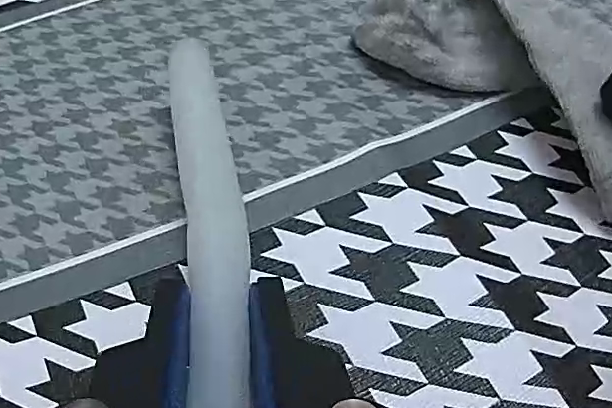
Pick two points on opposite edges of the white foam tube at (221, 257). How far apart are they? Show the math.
Actual size ≈ 1.3 cm
Endpoints: (187, 259), (249, 257)
Size in pixels = sqrt((249 - 187)^2 + (259 - 257)^2) = 62 px
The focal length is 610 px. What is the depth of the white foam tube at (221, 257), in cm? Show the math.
Depth = focal length * actual size / size in pixels = 610 * 1.3 / 62 = 12.8 cm
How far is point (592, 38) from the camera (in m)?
0.163
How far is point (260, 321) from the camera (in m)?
0.105
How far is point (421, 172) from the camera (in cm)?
15.7
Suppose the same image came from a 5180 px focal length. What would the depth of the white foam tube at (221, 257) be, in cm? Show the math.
Depth = focal length * actual size / size in pixels = 5180 * 1.3 / 62 = 108.6 cm
